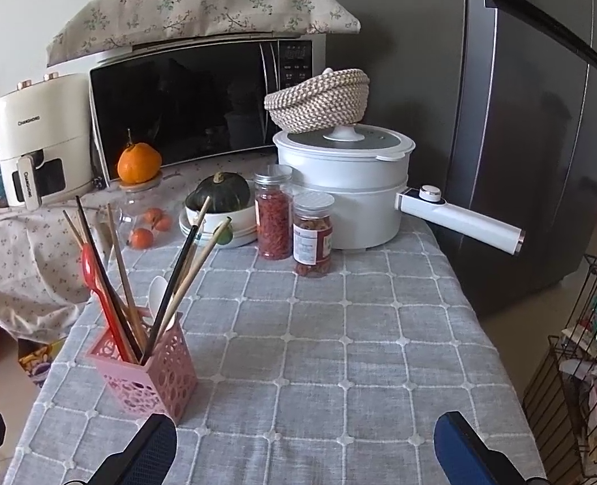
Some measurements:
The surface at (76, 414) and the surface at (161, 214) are 16.2 inches apart.
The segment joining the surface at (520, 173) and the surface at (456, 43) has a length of 11.8 inches.
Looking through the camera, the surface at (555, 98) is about 22.4 inches away.
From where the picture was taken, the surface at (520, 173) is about 24.6 inches away.
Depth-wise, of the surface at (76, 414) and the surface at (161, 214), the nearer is the surface at (76, 414).
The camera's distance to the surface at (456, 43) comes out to 20.8 inches.
